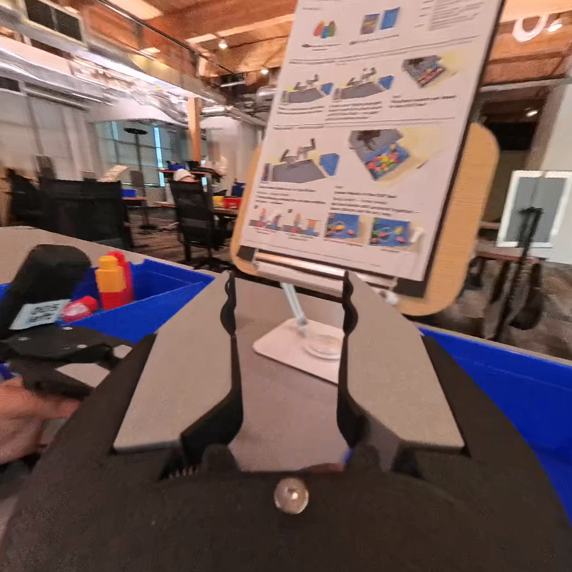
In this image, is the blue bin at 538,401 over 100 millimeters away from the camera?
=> yes
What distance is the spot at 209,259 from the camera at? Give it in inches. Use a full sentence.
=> From the viewpoint of this photo, the spot at 209,259 is 126.4 inches away.
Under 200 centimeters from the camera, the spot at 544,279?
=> no
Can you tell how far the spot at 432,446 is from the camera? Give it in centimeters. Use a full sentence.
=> Along the camera's viewing axis, the spot at 432,446 is 5.9 centimeters out.
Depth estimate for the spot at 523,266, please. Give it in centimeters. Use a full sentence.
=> The spot at 523,266 appears at a camera distance of 121.4 centimeters.
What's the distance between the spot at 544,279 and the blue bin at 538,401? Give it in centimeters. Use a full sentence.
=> Taking depth into account, the spot at 544,279 and the blue bin at 538,401 are 521.8 centimeters apart.
